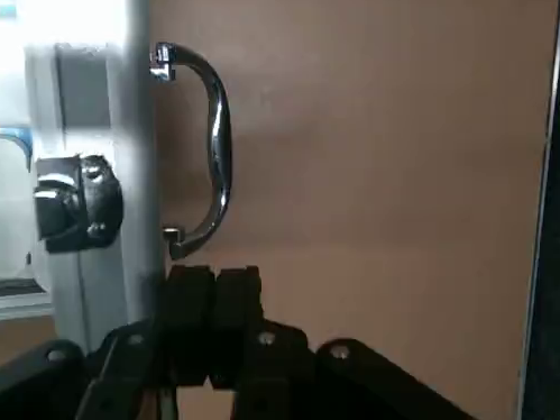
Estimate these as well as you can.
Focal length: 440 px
Query: Planning a pinch grasp on the latch: how wide is it? No need to be exact.
Result: It measures about 1 inch.
Query: What's the range from the camera to the latch? No need to be exact.
Result: 6 inches, roughly.
